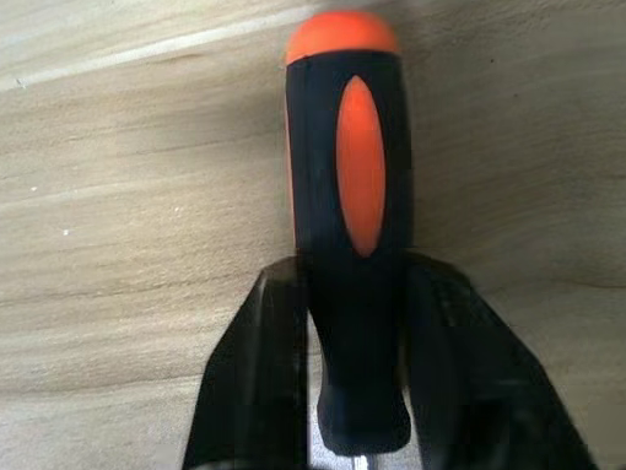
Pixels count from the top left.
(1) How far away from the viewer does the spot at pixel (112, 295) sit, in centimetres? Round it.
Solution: About 13 centimeters.
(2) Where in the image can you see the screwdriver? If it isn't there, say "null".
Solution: (349, 222)
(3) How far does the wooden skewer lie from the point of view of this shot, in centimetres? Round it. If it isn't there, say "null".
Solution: null
